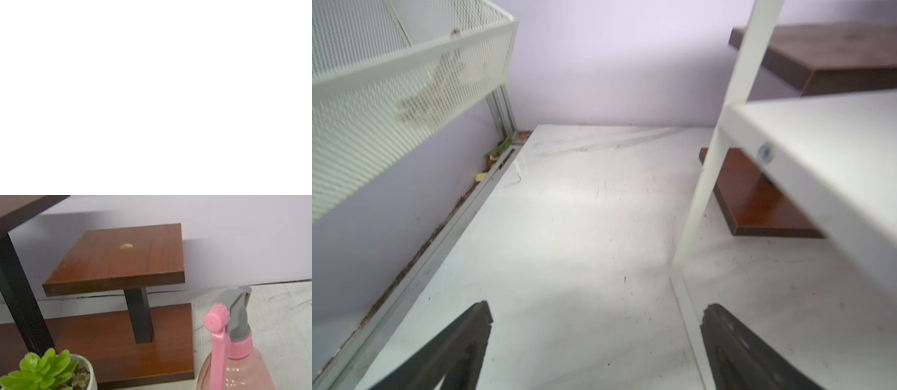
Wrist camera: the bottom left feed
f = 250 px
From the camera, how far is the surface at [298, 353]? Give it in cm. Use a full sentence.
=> From the viewpoint of this photo, the surface at [298, 353] is 35.4cm away.
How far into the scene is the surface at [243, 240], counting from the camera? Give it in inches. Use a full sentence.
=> The surface at [243, 240] appears at a camera distance of 18.4in.
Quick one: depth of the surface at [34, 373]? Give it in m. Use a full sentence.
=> The surface at [34, 373] is at a depth of 0.264m.
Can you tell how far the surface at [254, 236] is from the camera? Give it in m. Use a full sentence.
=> In this image, the depth of the surface at [254, 236] is roughly 0.462m.
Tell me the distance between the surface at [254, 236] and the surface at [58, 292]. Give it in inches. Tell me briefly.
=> Straight-line distance, the surface at [254, 236] to the surface at [58, 292]: 13.8in.
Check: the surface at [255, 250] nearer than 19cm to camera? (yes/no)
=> no
